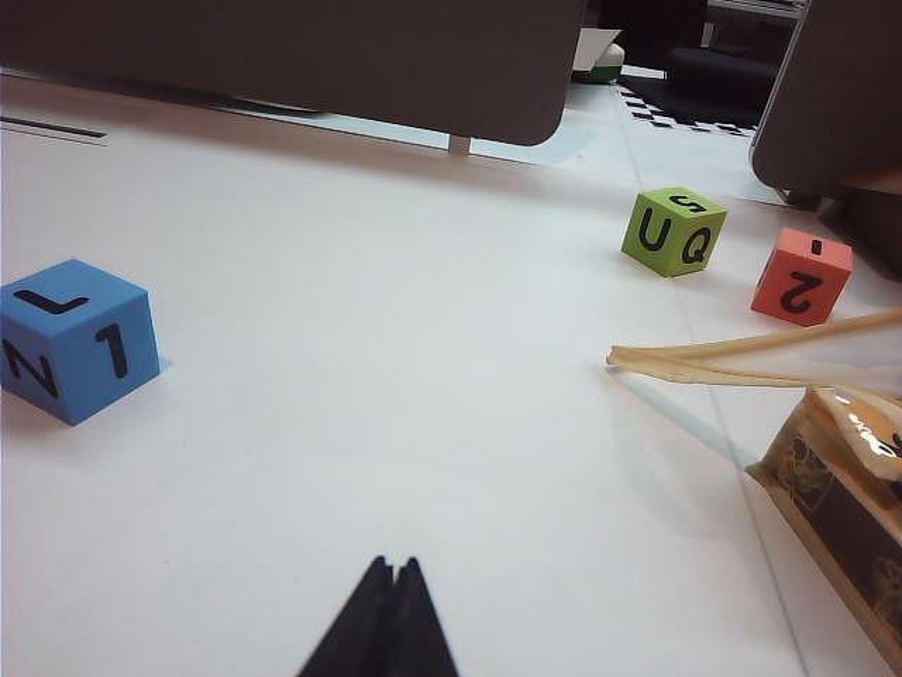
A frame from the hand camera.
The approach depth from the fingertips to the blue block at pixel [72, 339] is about 6.8 in.
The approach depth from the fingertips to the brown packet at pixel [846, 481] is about 5.6 in.
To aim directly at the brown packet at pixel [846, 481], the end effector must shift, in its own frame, down.
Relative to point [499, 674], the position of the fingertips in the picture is higher.
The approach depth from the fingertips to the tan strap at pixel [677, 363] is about 10.4 in.
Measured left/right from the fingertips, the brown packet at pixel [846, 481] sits 6.7 in right.
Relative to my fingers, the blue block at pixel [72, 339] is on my left.
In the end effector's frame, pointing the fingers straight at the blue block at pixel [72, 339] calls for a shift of 6.4 in left and 2.6 in down.
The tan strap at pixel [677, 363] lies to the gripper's right.
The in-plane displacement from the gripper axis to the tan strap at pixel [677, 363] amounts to 5.4 in right and 5.4 in down.
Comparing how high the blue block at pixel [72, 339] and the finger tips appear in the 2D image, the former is higher.
